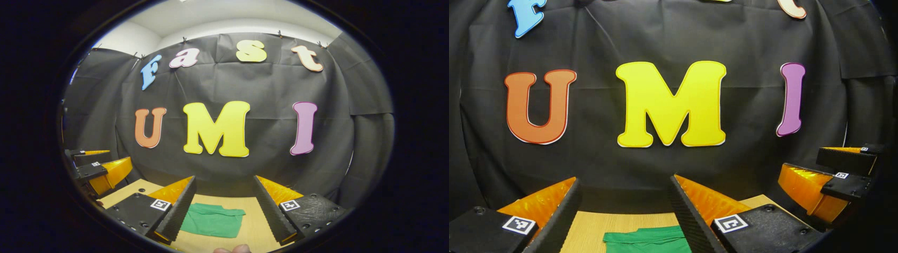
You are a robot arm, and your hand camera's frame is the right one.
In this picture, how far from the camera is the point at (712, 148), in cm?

54.2 cm

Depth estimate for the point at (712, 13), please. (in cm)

46.9 cm

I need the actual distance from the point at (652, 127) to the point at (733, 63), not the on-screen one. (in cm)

35.6 cm

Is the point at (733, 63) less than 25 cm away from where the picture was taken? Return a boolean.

false

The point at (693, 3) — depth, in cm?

44.8 cm

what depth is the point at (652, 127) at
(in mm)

482 mm

